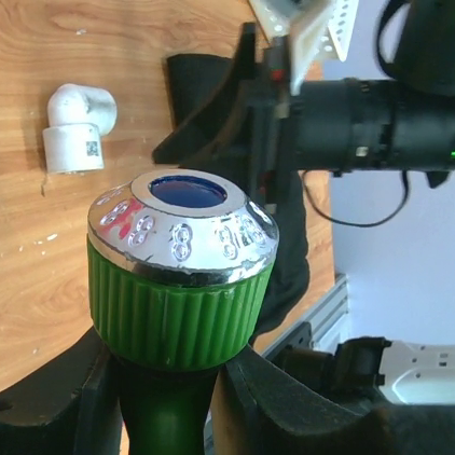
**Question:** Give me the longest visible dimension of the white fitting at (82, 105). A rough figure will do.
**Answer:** 6 centimeters

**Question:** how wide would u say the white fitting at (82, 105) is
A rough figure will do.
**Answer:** 4 centimeters

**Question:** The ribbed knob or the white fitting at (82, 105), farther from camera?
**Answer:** The white fitting

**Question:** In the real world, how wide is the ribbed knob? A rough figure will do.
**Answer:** 4 centimeters

